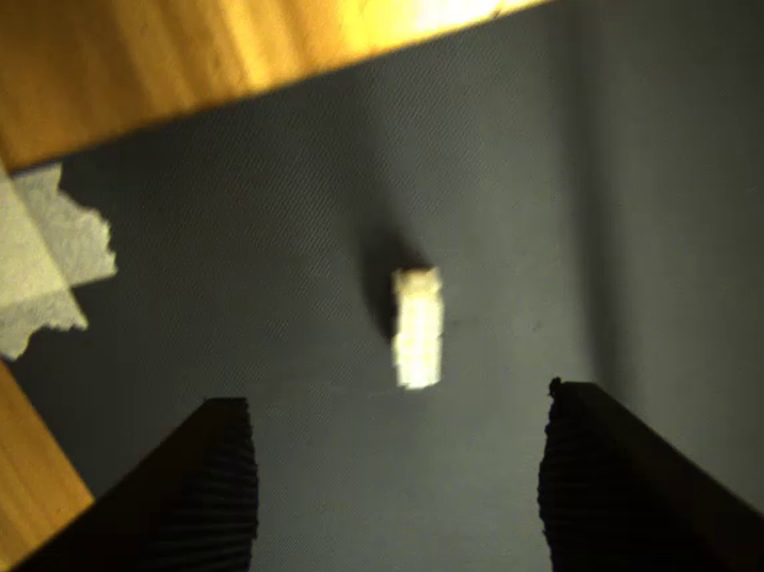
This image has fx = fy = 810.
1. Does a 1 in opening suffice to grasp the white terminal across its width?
yes
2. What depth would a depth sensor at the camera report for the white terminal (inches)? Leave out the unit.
9.5
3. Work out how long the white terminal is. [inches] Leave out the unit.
1.5
